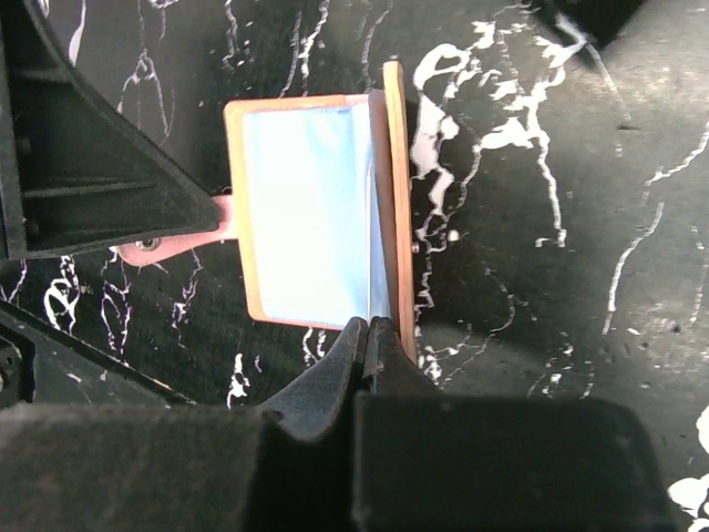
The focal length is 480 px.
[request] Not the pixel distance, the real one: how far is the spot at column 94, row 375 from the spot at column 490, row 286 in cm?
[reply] 26.3
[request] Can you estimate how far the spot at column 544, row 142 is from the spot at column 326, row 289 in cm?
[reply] 10.6
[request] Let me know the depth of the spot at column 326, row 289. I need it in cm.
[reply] 20.7
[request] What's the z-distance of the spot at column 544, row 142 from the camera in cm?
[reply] 17.6
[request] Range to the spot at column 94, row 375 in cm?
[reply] 32.1
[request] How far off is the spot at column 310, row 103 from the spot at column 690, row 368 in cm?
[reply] 17.9
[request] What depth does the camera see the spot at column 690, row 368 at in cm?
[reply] 17.2
